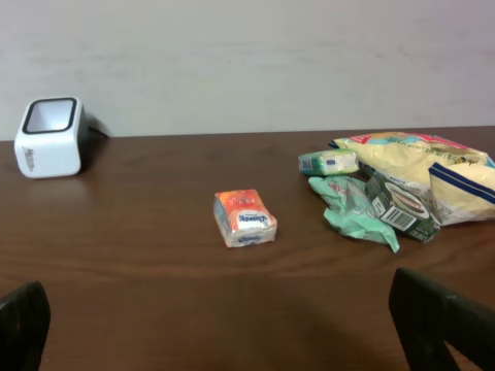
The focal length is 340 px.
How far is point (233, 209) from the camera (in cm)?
36.7
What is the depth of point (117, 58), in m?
0.542
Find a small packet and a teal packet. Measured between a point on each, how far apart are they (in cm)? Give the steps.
Small packet: at (242, 216), depth ≈ 35.6 cm
Teal packet: at (351, 216), depth ≈ 36.4 cm
Offset across the image ≈ 11.9 cm
Depth offset = 36.4 − 35.6 = 0.8 cm
Distance = √(offset across the image² + depth offset²) = √(11.9² + 0.8²) = 11.9 cm
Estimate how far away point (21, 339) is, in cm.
8.0
